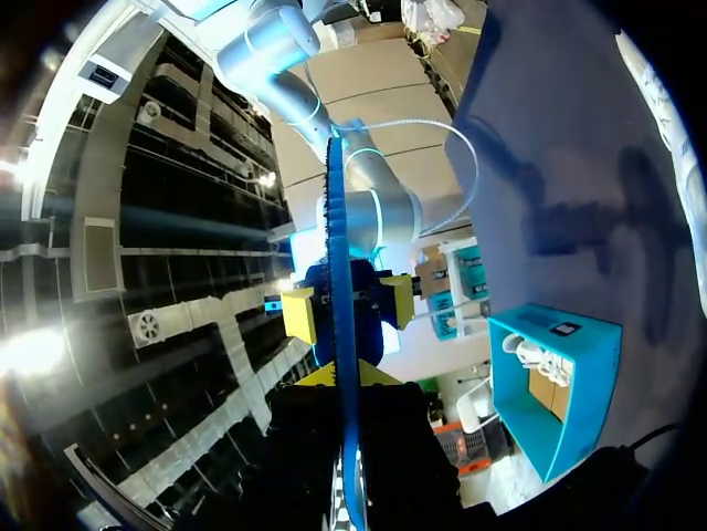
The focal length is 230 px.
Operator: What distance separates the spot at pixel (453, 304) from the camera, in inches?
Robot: 66.8 in
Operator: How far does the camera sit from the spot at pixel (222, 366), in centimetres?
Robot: 408.5 cm
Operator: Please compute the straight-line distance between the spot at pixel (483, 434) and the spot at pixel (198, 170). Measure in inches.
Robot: 276.6 in
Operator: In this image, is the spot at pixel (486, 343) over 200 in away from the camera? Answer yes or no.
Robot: no
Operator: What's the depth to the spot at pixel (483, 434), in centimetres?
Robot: 209.6 cm
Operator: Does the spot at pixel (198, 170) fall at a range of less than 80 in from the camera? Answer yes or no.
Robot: no
